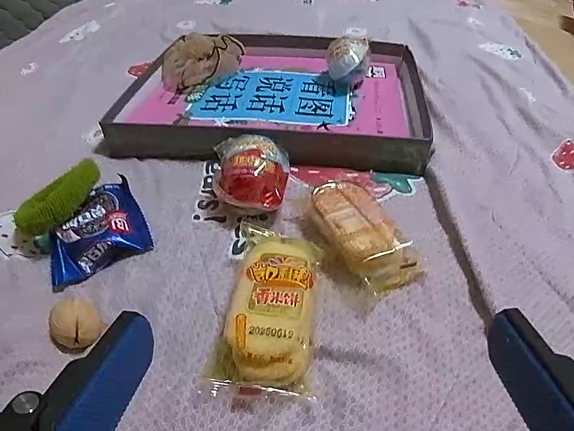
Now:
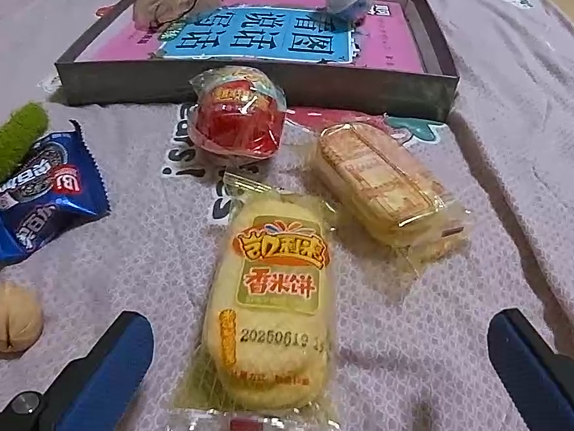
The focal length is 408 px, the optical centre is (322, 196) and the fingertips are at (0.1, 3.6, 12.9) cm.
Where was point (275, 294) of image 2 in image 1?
[273, 305]
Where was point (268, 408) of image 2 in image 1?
[265, 380]
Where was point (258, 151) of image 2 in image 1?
[266, 204]
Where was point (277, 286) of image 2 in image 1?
[274, 300]
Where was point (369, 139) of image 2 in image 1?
[350, 195]
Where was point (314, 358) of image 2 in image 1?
[297, 346]
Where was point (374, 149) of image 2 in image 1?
[353, 203]
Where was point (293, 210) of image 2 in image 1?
[289, 249]
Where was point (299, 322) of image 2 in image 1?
[288, 323]
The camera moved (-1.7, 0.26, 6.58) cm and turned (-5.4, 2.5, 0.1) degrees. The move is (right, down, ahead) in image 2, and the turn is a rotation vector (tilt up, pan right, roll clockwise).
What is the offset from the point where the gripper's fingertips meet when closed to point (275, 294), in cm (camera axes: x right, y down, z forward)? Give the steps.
In image 1: (273, 305)
Lens distortion: small
Without the rotation = (273, 305) rotated by (5.4, -2.5, -0.1) degrees = (256, 265)
Parallax in y = 265 - 294 = -29 px
Pixels from centre = 265 - 196 = 69 px
Depth = (focal length × move down - pixels from centre × move ahead) / parallax = (408 × 0.26 - 69 × 6.58) / (-29) = (106.08 - 454.02) / (-29) = -347.94 / (-29) = 12.0 cm
Right of the camera = (x - centre x) × depth / focal length = (275 - 322) × 12.0 / 408 = -1.4 cm
Down from the camera = (y - centre y) × depth / focal length = (294 - 196) × 12.0 / 408 = 2.9 cm
From the fingertips = (right, down, depth) - fingertips = (-1.4, 2.9, 12.0) - (0.1, 3.6, 12.9) = (-1.5, -0.7, -0.9) cm
Is that point where the fingertips would close? yes
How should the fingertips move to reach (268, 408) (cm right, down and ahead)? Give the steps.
In image 1: (265, 380)
Lens distortion: large, but it mostly cancels out here
Without the rotation = (265, 380) rotated by (5.4, -2.5, -0.1) degrees = (249, 337)
Parallax in y = 337 - 408 = -71 px
Pixels from centre = 337 - 196 = 141 px
Depth = (focal length × move down - pixels from centre × move ahead) / parallax = (408 × 0.26 - 141 × 6.58) / (-71) = (106.08 - 927.78) / (-71) = -821.7 / (-71) = 11.6 cm
Right of the camera ≈ -1.7 cm
Down from the camera ≈ 6.7 cm
From the fingertips = (right, down, depth) - fingertips = (-1.7, 6.7, 11.6) - (0.1, 3.6, 12.9) = (-1.8, 3.1, -1.3) cm
Is that point where the fingertips would close? no
